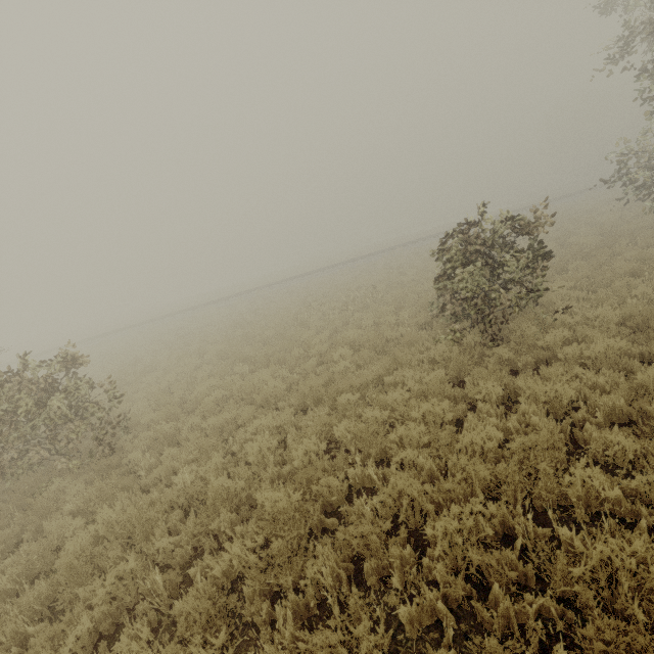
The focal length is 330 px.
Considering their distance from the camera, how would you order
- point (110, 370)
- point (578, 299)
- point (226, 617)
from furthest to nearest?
point (110, 370), point (578, 299), point (226, 617)

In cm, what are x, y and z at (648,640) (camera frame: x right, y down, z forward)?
(224, 219, 228)

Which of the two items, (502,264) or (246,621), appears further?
(502,264)

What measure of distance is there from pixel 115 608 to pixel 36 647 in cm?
75

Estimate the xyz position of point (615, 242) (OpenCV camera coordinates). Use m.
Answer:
(12.17, -3.55, 13.78)

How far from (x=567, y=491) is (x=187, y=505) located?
5.59m

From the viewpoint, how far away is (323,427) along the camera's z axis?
20.8 feet

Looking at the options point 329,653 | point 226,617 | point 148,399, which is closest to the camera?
point 329,653

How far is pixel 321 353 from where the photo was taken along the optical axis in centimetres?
1030

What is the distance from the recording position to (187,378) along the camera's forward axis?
488 inches

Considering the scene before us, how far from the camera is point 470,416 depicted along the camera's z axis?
5543mm

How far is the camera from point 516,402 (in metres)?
6.03

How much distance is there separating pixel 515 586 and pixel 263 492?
3.19 meters

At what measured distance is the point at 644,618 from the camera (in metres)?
2.44

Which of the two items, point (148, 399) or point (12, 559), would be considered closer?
point (12, 559)

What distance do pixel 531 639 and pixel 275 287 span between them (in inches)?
1179

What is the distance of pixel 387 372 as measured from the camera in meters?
8.05

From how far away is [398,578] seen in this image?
349cm

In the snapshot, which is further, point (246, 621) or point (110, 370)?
point (110, 370)

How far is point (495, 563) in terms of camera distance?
3.10 meters

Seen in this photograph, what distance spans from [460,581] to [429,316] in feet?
27.2

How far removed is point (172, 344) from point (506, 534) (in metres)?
19.2
